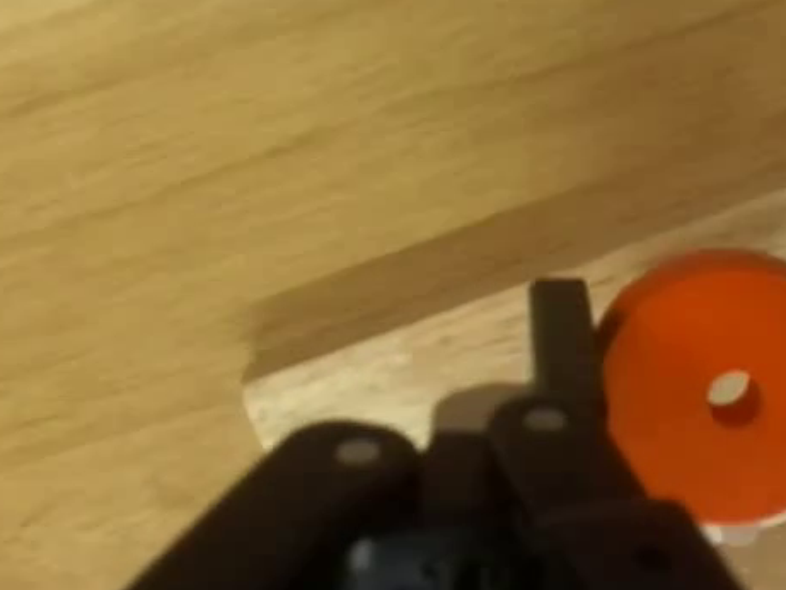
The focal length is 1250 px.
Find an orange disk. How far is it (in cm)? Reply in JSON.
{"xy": [664, 437], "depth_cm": 16.2}
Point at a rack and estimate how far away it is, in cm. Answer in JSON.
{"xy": [408, 348], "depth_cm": 19.8}
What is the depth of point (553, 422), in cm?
12.5
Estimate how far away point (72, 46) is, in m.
0.20
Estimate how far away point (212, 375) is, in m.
0.21
